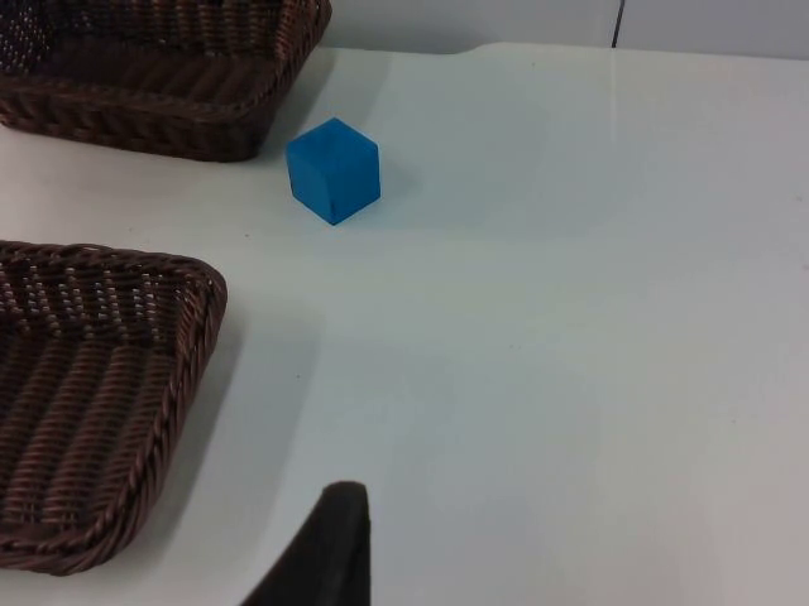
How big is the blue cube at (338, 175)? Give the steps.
True size ≈ 6.5 cm
Opposite edges: (311, 130), (358, 208)
Size in the image = √((358 − 311)² + (208 − 130)²) = 91 px
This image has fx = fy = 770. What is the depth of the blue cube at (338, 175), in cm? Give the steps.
Depth = focal length × true size ÷ size in the image = 770 × 6.5 ÷ 91 = 55.0 cm
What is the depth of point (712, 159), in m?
0.616
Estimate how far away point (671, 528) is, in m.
0.411
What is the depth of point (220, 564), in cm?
40.2
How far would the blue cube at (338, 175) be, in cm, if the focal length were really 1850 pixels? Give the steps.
Depth = focal length × true size ÷ size in the image = 1850 × 6.5 ÷ 91 = 132.1 cm
